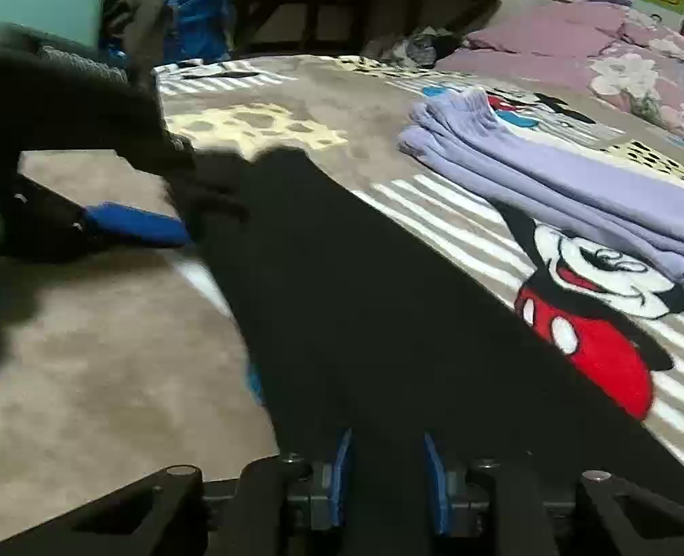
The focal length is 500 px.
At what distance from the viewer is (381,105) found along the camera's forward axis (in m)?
0.534

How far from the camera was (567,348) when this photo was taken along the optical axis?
21.1 cm

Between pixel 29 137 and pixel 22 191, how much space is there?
1.51 inches

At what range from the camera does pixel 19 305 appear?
0.612 feet

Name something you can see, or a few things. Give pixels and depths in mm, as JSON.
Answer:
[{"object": "black garment", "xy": [363, 298], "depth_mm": 199}, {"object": "folded lavender garment", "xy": [561, 190], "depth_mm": 339}, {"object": "Mickey Mouse blanket", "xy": [86, 379], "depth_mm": 161}]

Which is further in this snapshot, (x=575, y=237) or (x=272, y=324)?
(x=575, y=237)

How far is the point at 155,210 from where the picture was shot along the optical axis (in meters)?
0.268

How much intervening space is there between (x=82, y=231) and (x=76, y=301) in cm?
3.8

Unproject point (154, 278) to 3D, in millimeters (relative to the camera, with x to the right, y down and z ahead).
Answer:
(-83, -1, 214)

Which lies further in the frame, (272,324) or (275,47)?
(275,47)

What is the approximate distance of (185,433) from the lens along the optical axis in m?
0.148

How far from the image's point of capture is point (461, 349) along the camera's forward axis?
0.176m

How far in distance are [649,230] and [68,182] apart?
0.393 m

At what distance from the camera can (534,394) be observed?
158 mm

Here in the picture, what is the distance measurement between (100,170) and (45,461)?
23.2 centimetres

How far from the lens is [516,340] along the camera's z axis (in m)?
0.181

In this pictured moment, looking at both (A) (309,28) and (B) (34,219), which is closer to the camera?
(B) (34,219)

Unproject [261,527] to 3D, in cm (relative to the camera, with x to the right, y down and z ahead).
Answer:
(-1.3, 3.8, 7.0)
